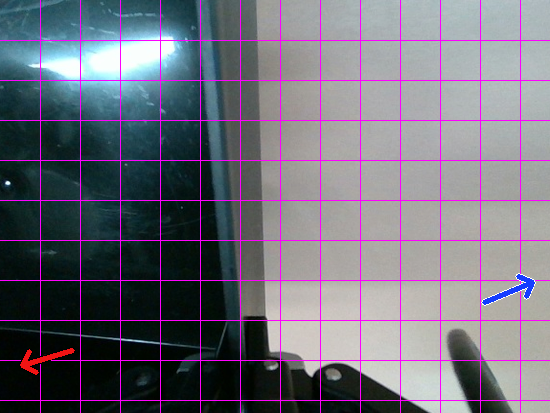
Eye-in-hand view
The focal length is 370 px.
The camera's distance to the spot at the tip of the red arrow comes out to 23.0 cm.
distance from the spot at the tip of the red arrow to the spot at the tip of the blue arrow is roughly 40.6 cm
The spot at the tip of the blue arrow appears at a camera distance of 33.5 cm.
